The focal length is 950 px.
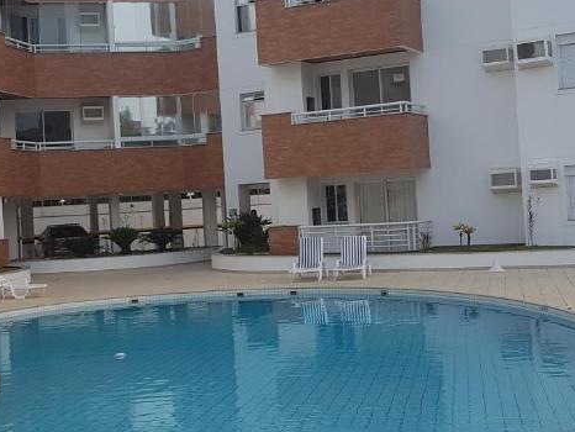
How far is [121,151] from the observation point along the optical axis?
28.8 metres

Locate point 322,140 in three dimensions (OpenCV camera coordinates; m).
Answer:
(0.86, -1.88, 23.42)

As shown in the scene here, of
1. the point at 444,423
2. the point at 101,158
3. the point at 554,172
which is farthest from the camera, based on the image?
the point at 101,158

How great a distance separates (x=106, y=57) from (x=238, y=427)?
21212 millimetres

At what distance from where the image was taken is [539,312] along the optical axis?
49.3 feet

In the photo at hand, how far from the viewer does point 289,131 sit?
23.8 meters

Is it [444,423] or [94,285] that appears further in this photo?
[94,285]

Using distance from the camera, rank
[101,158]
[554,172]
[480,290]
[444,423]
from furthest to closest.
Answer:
[101,158]
[554,172]
[480,290]
[444,423]

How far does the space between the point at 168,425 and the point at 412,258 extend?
1300 cm

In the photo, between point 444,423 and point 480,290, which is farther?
point 480,290

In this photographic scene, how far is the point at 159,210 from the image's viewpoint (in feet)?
106

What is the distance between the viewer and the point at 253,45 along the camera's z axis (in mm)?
28527

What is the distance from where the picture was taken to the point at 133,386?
465 inches

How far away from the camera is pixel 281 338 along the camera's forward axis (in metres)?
15.1

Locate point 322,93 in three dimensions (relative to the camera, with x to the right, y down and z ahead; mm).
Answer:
(944, -3341, 25714)

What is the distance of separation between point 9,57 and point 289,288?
11952 mm

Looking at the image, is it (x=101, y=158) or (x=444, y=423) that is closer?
(x=444, y=423)

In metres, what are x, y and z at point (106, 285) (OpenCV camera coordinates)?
(-4.27, 1.63, 22.39)

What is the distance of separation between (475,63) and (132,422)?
1604 centimetres

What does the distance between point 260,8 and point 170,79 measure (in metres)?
6.23

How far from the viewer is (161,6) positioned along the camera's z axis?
98.6 ft

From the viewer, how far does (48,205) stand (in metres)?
33.3

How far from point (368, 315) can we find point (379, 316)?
297 millimetres
